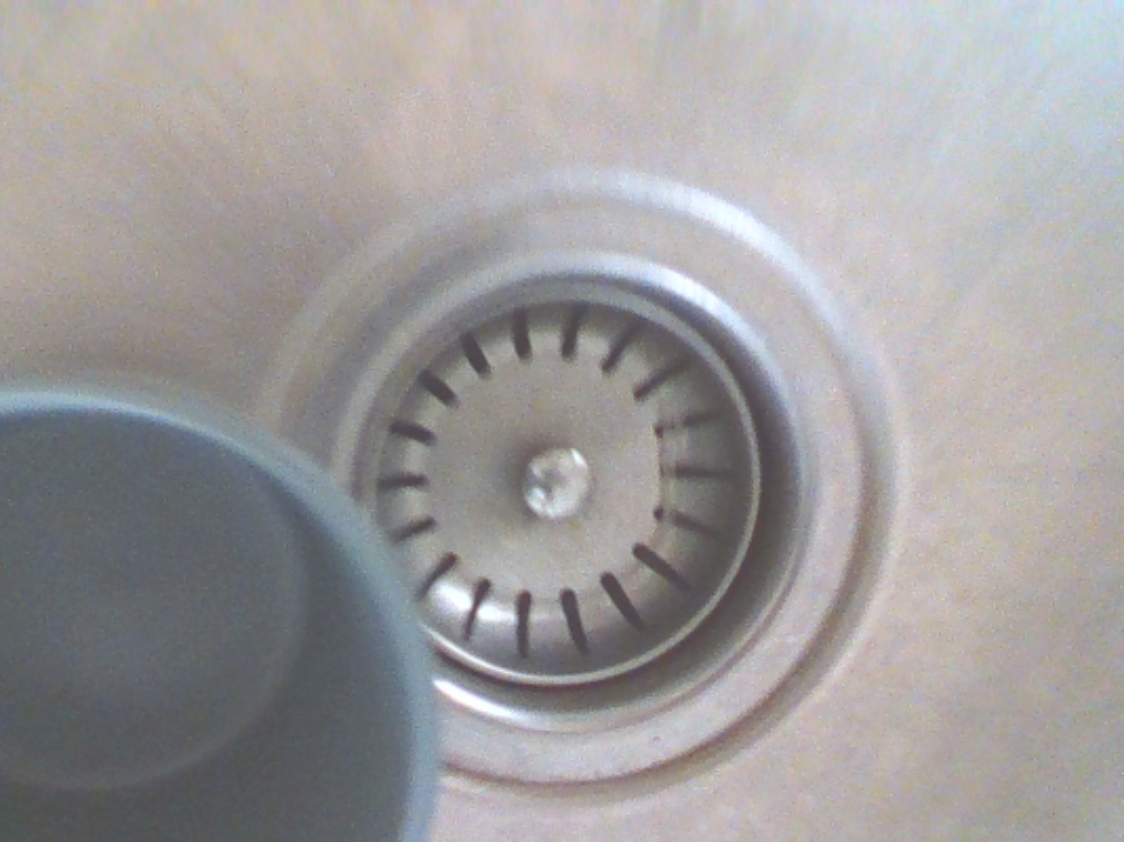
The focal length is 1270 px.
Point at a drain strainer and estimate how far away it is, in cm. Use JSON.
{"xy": [558, 489], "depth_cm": 24.3}
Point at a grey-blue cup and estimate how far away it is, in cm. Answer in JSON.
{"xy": [72, 697], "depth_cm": 24.1}
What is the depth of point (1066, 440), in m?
0.253
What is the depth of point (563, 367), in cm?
23.8
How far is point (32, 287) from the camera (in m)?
0.226
